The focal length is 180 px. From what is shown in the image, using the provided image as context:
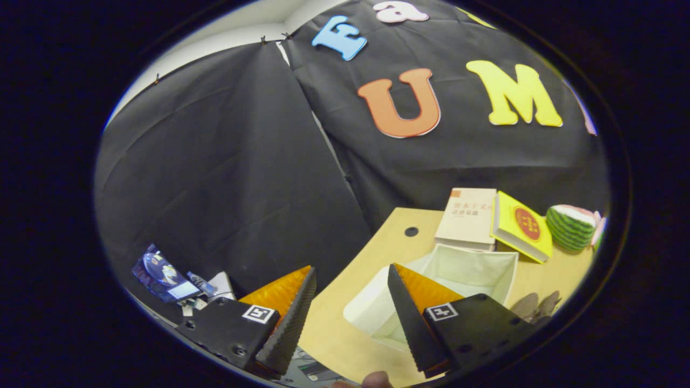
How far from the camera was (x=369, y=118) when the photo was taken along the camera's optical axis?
720 millimetres

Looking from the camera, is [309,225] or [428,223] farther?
[309,225]

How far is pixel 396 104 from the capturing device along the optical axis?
23.96 inches

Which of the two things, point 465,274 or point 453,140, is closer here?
point 465,274

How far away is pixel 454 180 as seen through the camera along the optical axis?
636mm

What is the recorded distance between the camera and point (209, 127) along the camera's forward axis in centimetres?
54.4

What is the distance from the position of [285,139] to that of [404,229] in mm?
718

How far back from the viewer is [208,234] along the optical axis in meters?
0.629

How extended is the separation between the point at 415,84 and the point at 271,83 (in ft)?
2.264

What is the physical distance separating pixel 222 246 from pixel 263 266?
0.249m

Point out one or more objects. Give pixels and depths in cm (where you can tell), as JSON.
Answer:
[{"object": "watermelon toy", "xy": [568, 226]}, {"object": "storage box", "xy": [474, 269], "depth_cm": 30.0}]

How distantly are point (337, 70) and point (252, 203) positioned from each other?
854 mm

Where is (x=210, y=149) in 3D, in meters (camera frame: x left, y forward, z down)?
(0.635, 0.575, -0.269)

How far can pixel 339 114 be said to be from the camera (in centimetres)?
78.7

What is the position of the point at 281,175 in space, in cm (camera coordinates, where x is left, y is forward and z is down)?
(32.8, 78.0, -13.8)

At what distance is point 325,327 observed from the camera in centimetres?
37.0

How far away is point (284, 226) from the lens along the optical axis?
82.4 centimetres

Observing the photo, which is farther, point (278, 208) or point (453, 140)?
point (278, 208)
